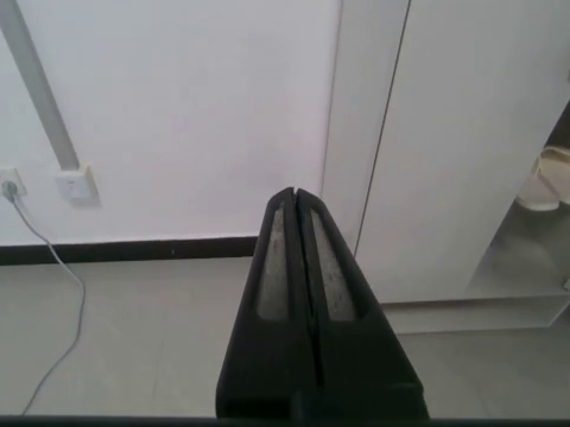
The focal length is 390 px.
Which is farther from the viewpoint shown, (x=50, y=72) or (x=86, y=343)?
(x=86, y=343)

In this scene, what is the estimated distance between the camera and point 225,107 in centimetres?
67.4

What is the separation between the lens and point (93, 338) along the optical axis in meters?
0.738

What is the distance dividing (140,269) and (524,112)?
762 mm

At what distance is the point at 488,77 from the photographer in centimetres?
43.3

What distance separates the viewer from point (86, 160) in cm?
70.4

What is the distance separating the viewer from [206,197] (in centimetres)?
78.9

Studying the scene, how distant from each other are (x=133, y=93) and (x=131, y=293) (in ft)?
1.382

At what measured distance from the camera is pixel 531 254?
0.784 m

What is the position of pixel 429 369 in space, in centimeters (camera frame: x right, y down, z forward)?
(26.8, 29.3, 74.0)

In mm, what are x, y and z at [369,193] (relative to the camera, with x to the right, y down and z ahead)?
(109, -26, 517)

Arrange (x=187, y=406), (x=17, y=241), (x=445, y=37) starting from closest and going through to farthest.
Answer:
(x=445, y=37) < (x=187, y=406) < (x=17, y=241)

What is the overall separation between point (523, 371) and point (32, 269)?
1.038 m

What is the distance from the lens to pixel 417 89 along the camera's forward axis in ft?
1.410

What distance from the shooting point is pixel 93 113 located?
2.136ft

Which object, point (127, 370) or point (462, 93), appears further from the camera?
point (127, 370)

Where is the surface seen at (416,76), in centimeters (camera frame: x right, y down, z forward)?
(13.7, -14.5, 41.9)

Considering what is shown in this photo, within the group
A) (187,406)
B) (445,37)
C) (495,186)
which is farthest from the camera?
(187,406)

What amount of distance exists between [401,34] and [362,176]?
0.171m

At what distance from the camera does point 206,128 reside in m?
0.694

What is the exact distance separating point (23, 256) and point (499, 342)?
1022 millimetres

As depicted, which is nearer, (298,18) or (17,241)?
(298,18)

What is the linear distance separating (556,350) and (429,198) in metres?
0.510
